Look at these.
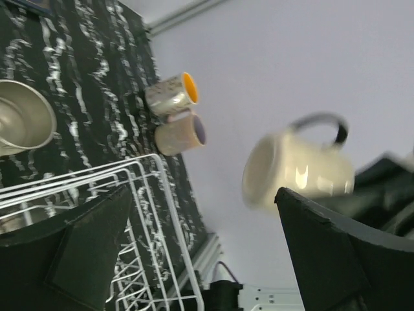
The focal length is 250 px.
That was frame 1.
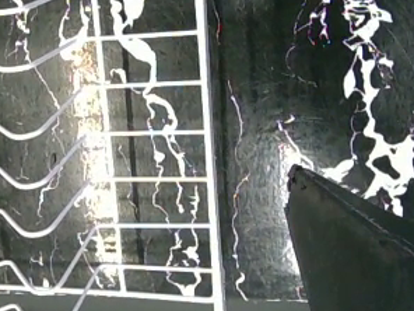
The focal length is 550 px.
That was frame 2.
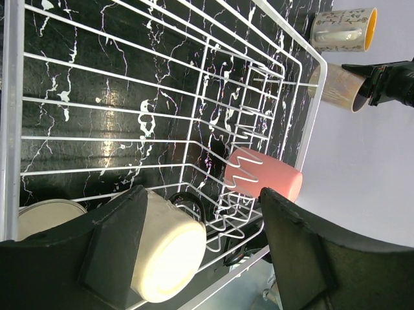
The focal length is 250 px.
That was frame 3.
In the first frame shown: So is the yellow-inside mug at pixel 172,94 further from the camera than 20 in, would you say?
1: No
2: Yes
2

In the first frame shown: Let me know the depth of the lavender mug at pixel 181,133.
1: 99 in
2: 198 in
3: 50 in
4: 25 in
4

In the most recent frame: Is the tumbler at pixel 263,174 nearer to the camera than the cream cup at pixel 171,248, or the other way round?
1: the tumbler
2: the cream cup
2

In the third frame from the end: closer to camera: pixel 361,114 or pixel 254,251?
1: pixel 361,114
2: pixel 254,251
1

